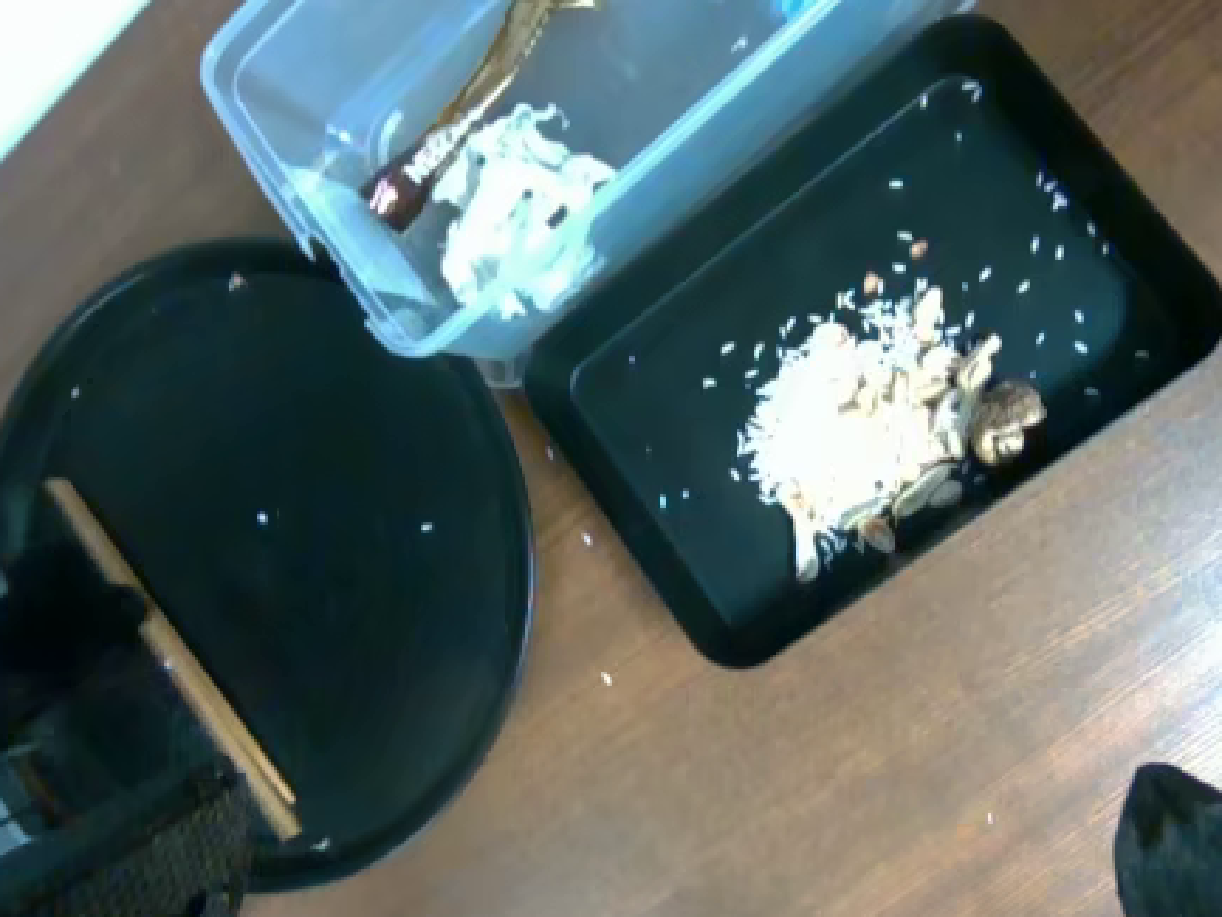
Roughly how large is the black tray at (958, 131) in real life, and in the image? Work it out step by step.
Real span ~ 27.8 cm
Opposite edges: (608, 514), (1112, 161)
Span in the image = sqrt((1112 - 608)**2 + (514 - 161)**2) = 615 px
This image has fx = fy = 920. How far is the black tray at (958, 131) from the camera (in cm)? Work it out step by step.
Distance = focal length * real span / span in the image = 920 * 27.8 / 615 = 41.6 cm
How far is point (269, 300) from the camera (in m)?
0.519
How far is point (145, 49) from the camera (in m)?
0.552
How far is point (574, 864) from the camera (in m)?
0.476
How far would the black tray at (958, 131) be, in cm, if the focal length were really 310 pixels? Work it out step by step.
Distance = focal length * real span / span in the image = 310 * 27.8 / 615 = 14.0 cm
